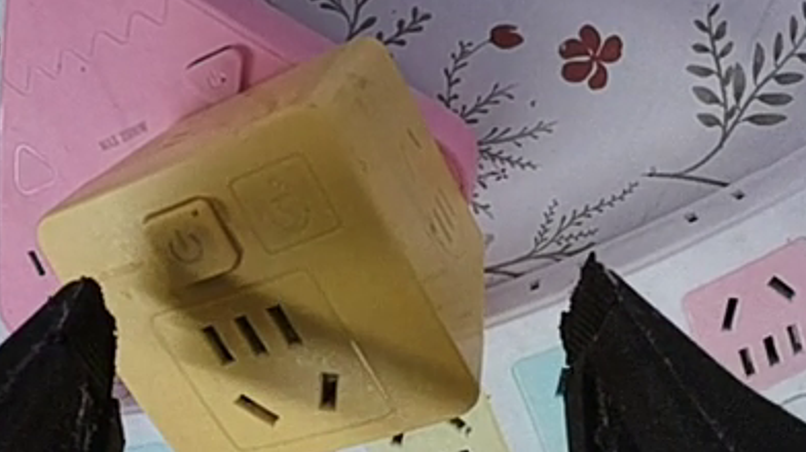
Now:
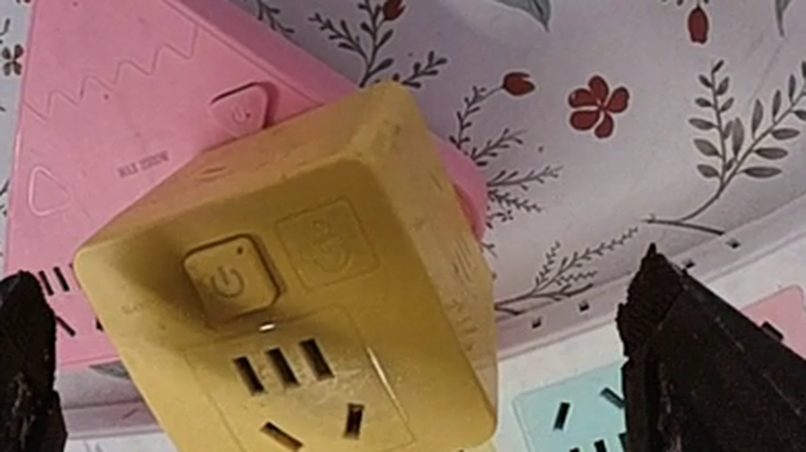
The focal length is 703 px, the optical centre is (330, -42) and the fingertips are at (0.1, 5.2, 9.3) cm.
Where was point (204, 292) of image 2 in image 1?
[164, 258]
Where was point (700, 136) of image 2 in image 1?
[699, 84]
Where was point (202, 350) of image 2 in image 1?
[169, 319]
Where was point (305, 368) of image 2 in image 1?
[274, 337]
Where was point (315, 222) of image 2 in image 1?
[271, 181]
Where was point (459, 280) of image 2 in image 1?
[436, 240]
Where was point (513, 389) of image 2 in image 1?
[511, 355]
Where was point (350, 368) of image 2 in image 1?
[320, 336]
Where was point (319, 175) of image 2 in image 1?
[272, 131]
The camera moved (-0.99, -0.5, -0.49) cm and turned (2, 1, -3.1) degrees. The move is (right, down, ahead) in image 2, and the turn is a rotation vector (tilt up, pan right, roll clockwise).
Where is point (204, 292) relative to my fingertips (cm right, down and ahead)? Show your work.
Match in image 1: (164, 258)
Lens distortion: large, but it mostly cancels out here
With the camera's turn undone = (164, 258) rotated by (-2, -1, 3.1) degrees = (131, 279)
Parallax in x = 131 - 204 = -73 px
Pixels from centre = 131 - 330 = -199 px
Depth = (focal length · move right - pixels from centre · move ahead) / parallax = (703 · (-0.99) - (-199) · (-0.49)) / (-73) = (-695.97 - 97.51) / (-73) = -793.48 / (-73) = 10.9 cm
Right of the camera ≈ -2.1 cm
Down from the camera ≈ 5.7 cm
Offset = (right, down, depth) - fingertips = (-2.1, 5.7, 10.9) - (0.1, 5.2, 9.3) = (-2.2, 0.5, 1.6) cm
Between the fingers? maybe
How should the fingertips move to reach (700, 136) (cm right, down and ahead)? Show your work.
Match in image 1: (699, 84)
Lens distortion: too large to triangulate
Depth ≈ 17.0 cm
Right of the camera ≈ 10.1 cm
Down from the camera ≈ 4.9 cm
Offset = (right, down, depth) - fingertips = (10.1, 4.9, 17.0) - (0.1, 5.2, 9.3) = (10.0, -0.3, 7.7) cm
Between the fingers? no
